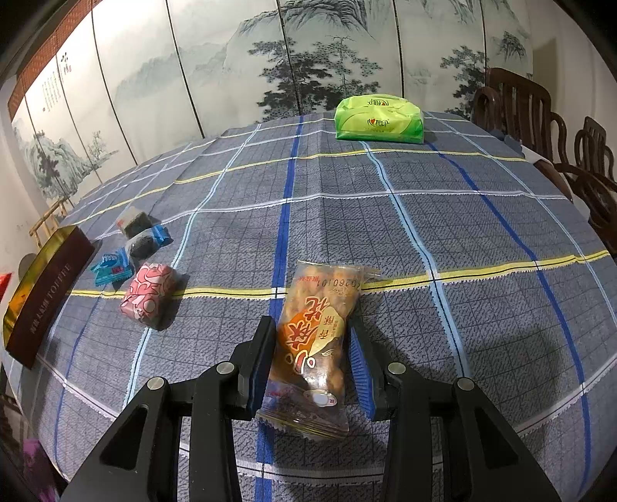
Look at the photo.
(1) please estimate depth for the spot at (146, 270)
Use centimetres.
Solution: The camera is 15.5 centimetres from the spot at (146, 270).
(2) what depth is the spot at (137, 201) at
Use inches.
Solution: Around 13.0 inches.
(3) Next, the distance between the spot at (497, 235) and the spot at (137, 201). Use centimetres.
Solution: Somewhere around 50.6 centimetres.
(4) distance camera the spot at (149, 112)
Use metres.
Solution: Maybe 0.834 metres.
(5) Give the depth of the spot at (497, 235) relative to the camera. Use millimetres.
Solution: 156 millimetres or so.
